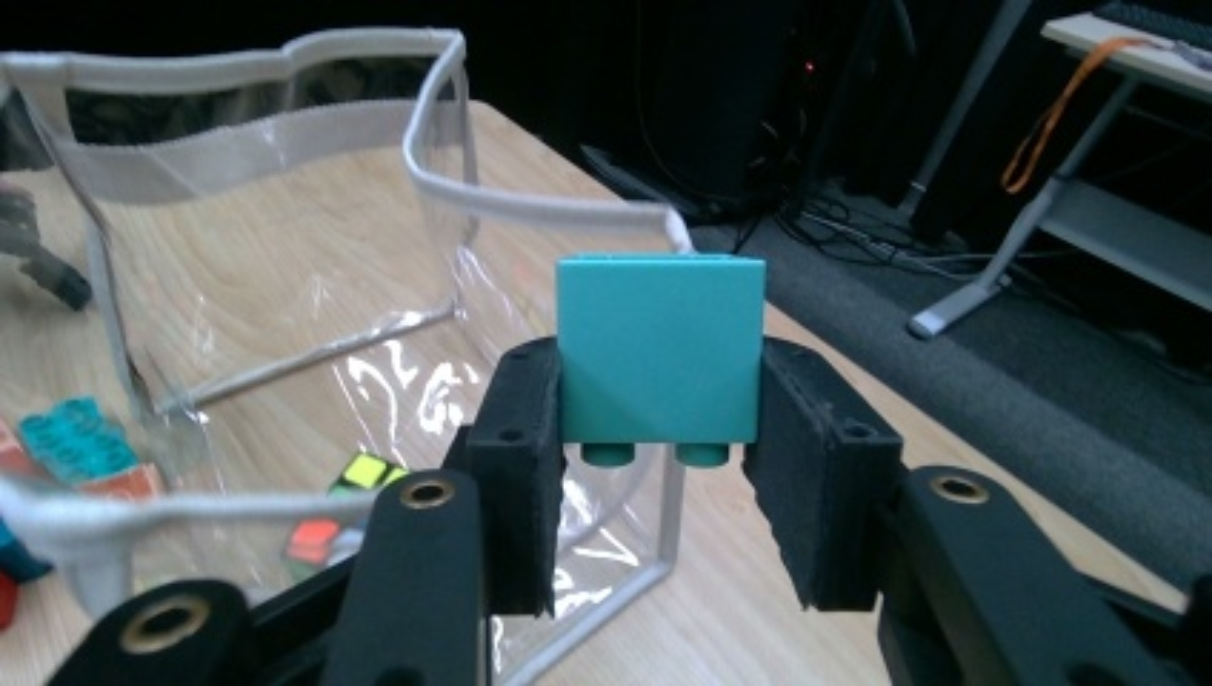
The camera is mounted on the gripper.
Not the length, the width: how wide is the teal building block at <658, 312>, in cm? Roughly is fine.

3 cm

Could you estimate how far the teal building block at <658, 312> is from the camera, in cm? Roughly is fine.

9 cm

